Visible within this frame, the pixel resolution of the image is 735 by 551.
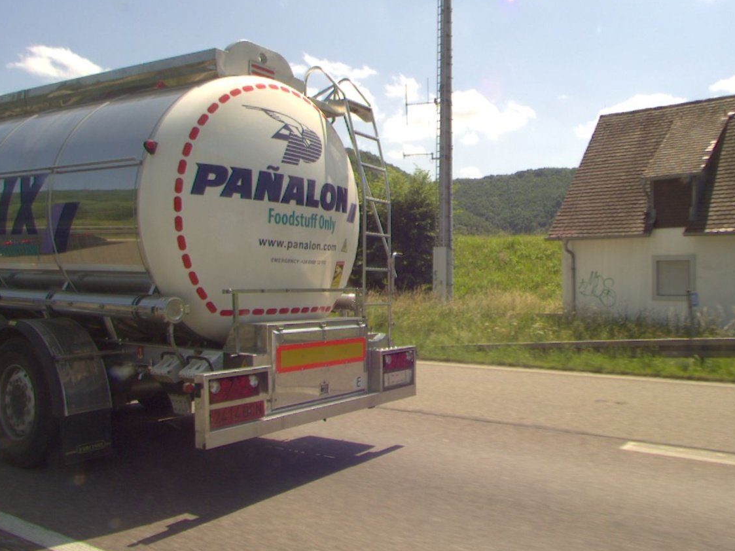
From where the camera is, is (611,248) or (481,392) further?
(611,248)

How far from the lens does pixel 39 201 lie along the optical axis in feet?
18.1

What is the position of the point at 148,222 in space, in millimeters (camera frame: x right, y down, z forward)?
(-1489, -353, 4638)

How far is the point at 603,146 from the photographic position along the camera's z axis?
2040 centimetres

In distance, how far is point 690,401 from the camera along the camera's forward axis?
7946 millimetres

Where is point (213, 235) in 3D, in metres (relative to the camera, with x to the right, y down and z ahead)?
(-1.09, -0.28, 4.80)

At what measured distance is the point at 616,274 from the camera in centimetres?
1789

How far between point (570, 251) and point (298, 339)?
51.3 ft

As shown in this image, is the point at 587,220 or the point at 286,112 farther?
the point at 587,220

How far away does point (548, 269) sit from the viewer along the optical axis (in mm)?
30875

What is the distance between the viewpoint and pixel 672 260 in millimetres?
16709

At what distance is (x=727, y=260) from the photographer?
1574cm

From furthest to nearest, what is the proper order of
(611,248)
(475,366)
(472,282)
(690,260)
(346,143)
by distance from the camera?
1. (472,282)
2. (611,248)
3. (690,260)
4. (475,366)
5. (346,143)

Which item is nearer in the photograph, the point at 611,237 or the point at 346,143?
the point at 346,143

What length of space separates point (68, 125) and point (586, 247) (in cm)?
1561

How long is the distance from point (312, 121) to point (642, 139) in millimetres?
17296

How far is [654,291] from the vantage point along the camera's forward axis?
1706 cm

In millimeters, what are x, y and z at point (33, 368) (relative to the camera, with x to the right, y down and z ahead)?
(-2595, 699, 5409)

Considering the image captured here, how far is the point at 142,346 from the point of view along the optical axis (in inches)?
216

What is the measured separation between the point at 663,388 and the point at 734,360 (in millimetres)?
1694

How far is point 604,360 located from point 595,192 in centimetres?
969

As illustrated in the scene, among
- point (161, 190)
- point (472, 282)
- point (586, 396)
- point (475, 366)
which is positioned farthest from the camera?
point (472, 282)

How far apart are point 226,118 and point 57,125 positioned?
2.16 m
